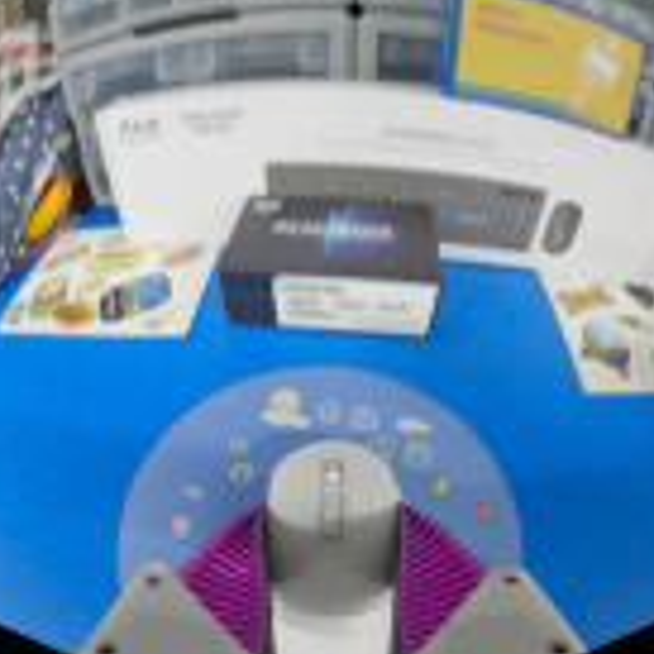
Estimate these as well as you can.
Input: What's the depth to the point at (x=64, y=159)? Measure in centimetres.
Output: The distance between the lens and the point at (x=64, y=159) is 35.6 centimetres.
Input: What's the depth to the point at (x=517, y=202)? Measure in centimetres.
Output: The distance between the lens and the point at (x=517, y=202) is 29.6 centimetres.
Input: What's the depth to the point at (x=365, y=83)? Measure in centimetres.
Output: The distance between the lens and the point at (x=365, y=83) is 27.9 centimetres.
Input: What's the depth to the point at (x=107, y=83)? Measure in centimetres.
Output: The distance between the lens and the point at (x=107, y=83) is 30.0 centimetres.
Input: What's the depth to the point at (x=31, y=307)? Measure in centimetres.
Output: The distance between the lens and the point at (x=31, y=307) is 31.4 centimetres.
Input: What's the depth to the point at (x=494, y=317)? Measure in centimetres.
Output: The distance between the lens and the point at (x=494, y=317) is 30.2 centimetres.
